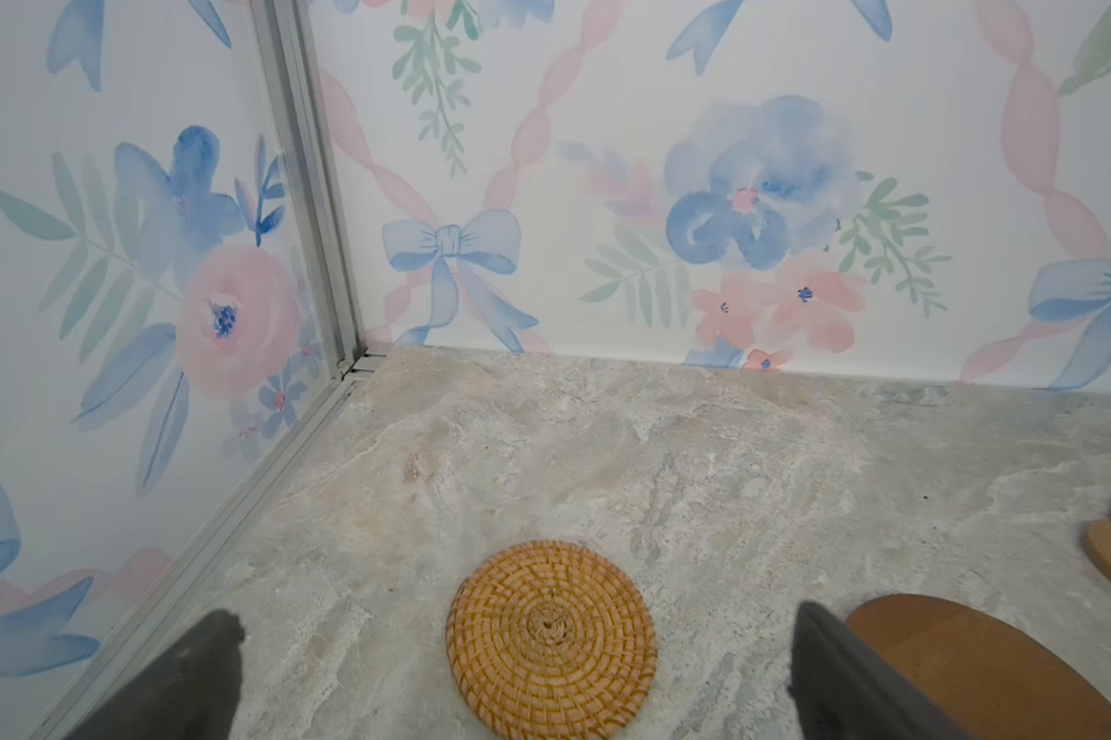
### What's the grasp width for the tan rattan coaster? Measure in centimetres. Roughly is fine. Answer in JSON.
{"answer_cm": 10}

